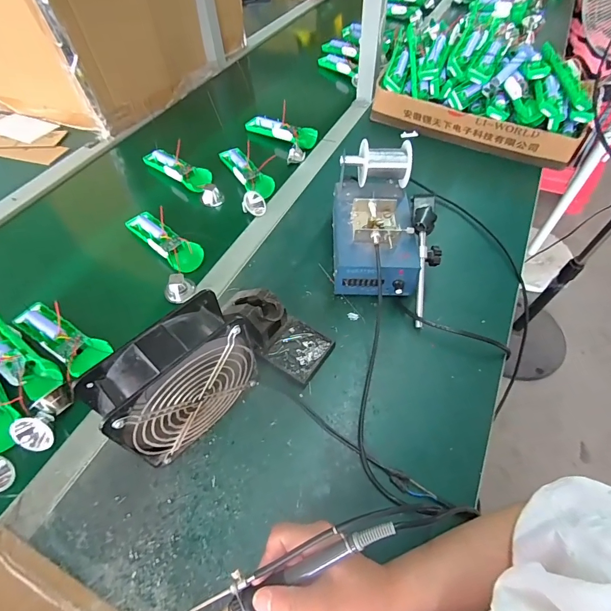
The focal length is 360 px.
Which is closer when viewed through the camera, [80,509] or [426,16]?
[80,509]

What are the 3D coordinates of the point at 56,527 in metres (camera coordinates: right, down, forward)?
(-0.245, 0.219, 0.361)

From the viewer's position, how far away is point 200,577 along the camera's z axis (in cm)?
33.7

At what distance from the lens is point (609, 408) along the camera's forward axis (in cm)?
107.1

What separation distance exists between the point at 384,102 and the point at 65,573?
2.762 ft

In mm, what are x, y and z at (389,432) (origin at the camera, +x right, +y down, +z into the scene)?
(98, 149, 420)

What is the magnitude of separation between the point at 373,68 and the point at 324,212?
348 millimetres

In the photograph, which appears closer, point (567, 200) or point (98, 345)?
point (98, 345)

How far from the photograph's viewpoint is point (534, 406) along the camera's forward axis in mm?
1093

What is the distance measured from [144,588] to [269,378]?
0.758 feet

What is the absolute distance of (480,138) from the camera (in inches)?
27.43

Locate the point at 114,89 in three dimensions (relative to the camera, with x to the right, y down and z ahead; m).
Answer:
(-0.364, -0.411, 0.713)

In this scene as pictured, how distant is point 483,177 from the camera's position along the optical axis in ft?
2.21

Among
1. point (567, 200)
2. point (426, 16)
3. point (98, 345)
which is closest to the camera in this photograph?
point (98, 345)

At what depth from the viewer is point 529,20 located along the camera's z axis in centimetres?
93.7

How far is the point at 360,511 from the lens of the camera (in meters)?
0.36

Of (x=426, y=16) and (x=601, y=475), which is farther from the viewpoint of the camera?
(x=426, y=16)

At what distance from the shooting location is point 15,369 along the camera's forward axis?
0.45 metres

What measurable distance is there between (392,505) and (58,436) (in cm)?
38.0

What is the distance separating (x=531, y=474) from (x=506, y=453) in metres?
0.08

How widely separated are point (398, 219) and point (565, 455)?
3.089 feet

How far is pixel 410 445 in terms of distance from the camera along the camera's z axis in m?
0.41

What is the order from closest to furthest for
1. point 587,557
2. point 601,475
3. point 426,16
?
point 587,557
point 601,475
point 426,16
